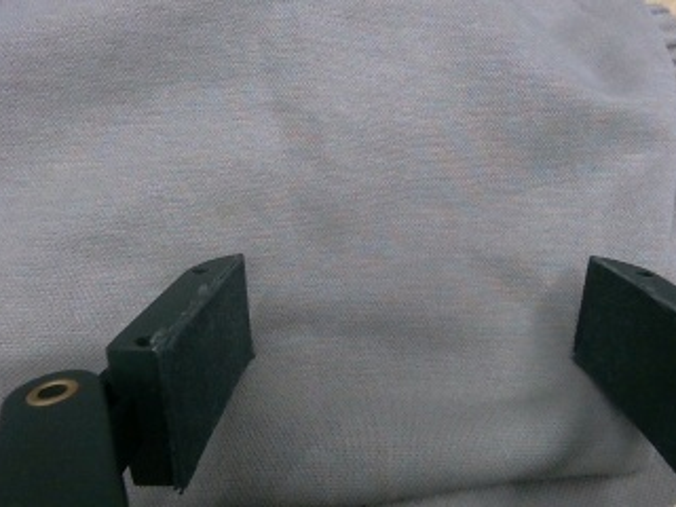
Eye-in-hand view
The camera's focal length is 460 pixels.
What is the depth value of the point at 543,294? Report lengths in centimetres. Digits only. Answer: 9.3
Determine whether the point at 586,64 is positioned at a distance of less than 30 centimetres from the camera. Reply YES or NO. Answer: YES.
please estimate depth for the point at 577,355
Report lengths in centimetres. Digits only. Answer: 8.9
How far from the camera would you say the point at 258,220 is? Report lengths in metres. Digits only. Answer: 0.125
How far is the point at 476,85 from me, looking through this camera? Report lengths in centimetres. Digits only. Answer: 14.6
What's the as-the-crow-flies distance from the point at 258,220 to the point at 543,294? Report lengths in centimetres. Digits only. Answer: 7.4
